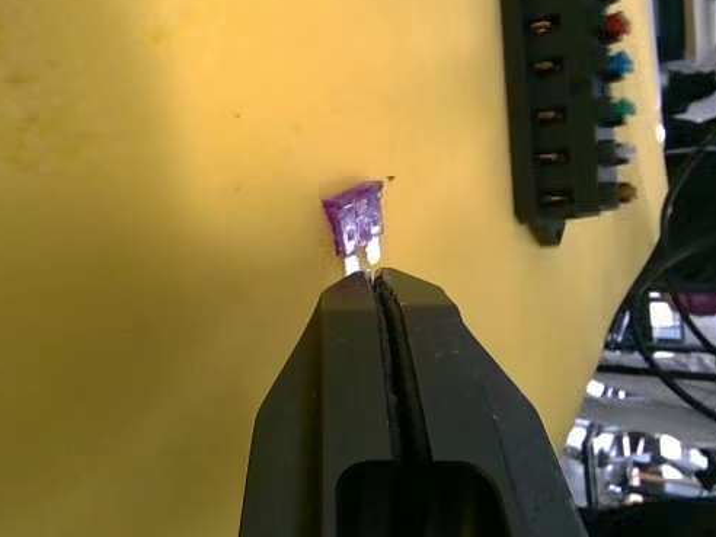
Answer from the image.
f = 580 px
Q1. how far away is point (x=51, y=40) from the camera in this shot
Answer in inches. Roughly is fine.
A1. ~3 inches

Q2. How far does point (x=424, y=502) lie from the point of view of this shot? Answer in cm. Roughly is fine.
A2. ~6 centimetres

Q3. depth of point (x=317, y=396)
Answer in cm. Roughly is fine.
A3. ~7 centimetres

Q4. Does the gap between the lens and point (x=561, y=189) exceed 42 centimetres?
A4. nope

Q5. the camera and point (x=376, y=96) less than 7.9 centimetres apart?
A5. nope

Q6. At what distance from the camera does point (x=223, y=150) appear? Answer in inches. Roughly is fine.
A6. ~4 inches

